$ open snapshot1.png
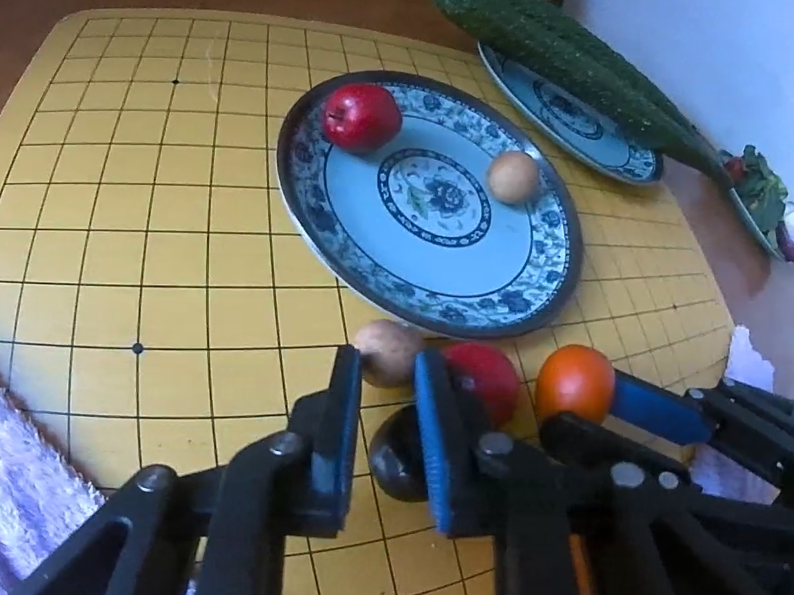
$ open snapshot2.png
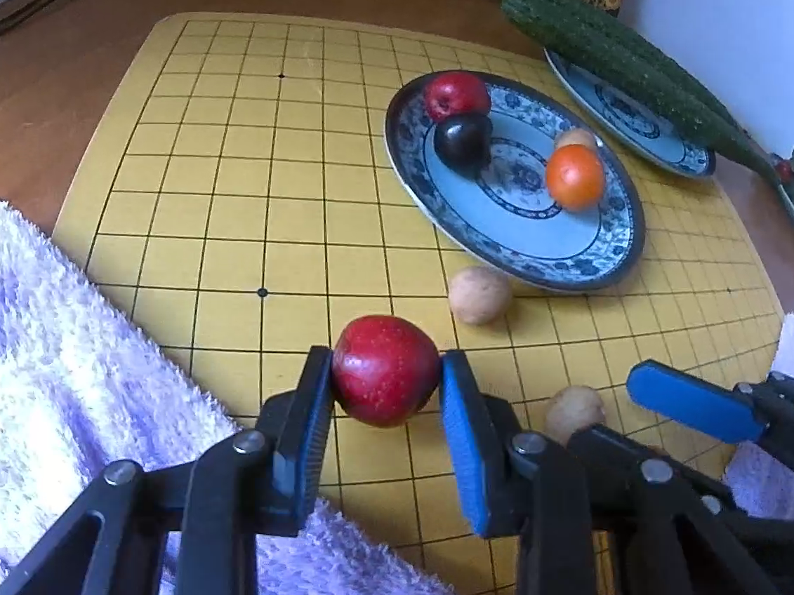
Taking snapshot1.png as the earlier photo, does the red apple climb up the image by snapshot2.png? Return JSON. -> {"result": "no"}
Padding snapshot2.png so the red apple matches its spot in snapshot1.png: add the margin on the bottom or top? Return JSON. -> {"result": "bottom"}
